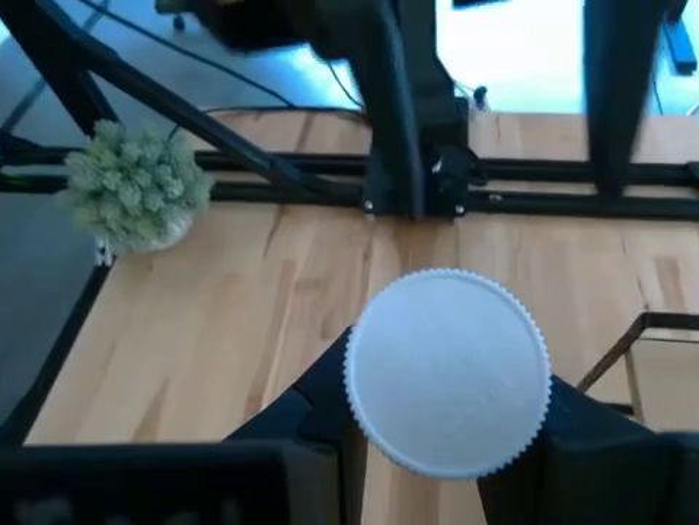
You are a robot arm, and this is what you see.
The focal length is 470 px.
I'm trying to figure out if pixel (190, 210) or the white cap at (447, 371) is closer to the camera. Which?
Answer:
white cap at (447, 371)
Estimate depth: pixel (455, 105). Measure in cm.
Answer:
46.7
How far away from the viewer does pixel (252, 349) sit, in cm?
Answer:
50.0
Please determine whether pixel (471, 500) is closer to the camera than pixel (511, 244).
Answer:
yes
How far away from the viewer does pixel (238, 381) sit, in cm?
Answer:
48.2
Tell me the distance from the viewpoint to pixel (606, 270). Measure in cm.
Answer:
50.5
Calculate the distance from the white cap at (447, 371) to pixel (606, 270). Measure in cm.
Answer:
52.0
